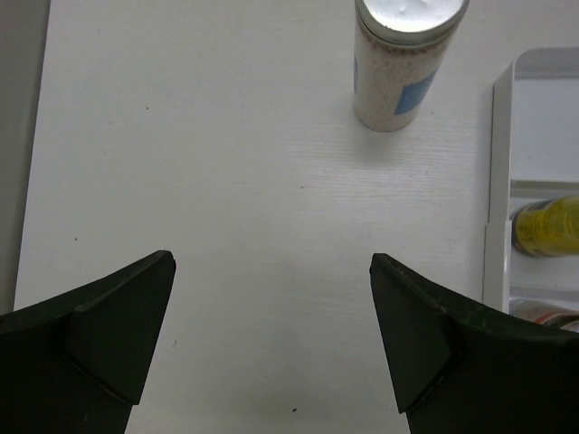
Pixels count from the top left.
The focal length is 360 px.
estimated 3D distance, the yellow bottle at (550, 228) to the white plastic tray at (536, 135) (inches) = 4.1
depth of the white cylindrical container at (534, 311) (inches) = 9.8
